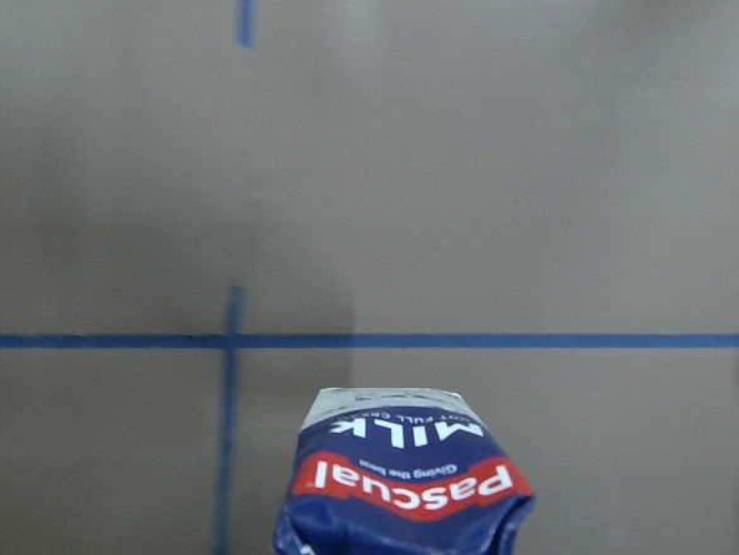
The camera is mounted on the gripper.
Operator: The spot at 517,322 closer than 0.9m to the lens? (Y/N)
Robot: Y
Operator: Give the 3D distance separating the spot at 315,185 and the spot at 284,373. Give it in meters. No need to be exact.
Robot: about 0.13m
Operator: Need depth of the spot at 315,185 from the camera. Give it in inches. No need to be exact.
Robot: about 15in
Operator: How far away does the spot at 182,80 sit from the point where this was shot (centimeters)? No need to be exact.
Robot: about 38cm
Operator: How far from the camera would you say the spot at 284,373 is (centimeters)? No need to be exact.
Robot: about 38cm
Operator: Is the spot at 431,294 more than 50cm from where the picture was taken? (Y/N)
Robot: N
